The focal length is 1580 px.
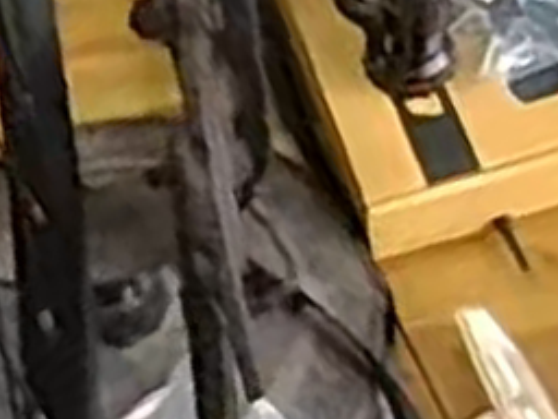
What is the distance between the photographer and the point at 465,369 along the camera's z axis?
2.648 feet

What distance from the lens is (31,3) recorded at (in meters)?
0.642

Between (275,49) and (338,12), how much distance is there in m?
0.049

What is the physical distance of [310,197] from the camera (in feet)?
2.734

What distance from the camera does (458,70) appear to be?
0.825 metres

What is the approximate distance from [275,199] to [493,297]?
12.5 centimetres

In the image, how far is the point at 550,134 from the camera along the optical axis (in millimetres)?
821

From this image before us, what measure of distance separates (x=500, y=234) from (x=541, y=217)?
0.083ft

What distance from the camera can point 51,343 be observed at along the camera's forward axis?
0.550 meters

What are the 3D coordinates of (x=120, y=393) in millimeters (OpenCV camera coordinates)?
(-73, 86, 745)

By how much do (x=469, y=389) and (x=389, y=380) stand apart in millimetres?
53

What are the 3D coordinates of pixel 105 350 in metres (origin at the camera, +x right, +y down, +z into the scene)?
(-0.080, 0.066, 0.752)

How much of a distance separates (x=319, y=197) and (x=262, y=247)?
0.048 meters

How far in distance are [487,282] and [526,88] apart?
105 millimetres

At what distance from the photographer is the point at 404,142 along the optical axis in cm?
81.3

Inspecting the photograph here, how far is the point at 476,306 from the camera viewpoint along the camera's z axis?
0.817m

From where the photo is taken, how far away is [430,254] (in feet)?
2.730

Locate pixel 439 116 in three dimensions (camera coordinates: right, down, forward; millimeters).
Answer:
(83, -48, 818)
